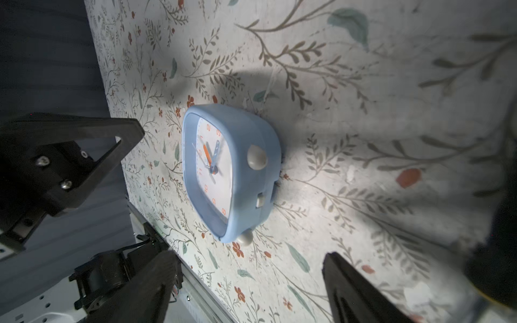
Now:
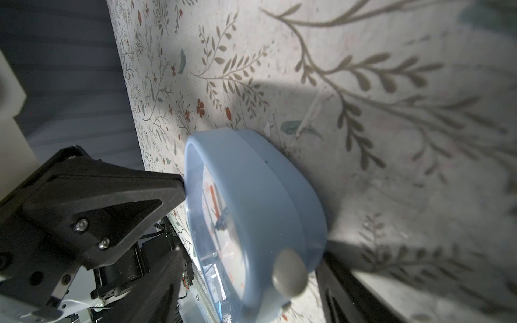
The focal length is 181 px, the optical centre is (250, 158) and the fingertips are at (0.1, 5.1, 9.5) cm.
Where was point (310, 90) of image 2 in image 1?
[269, 69]
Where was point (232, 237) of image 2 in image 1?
[222, 173]
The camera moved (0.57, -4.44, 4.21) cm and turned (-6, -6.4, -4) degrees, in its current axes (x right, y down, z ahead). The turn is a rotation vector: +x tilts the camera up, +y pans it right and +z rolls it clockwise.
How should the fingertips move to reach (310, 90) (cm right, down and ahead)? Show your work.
In image 1: (269, 69)
Lens distortion: small, but non-square pixels can throw off triangulation
Depth ≈ 8.2 cm
Right of the camera ≈ 2.7 cm
Down from the camera ≈ -2.9 cm
Offset = (right, down, depth) − fingertips = (2.7, -2.9, 8.2) − (0.1, 5.1, 9.5) = (2.6, -8.0, -1.3) cm
If I closed now, would that point be between the fingertips? no
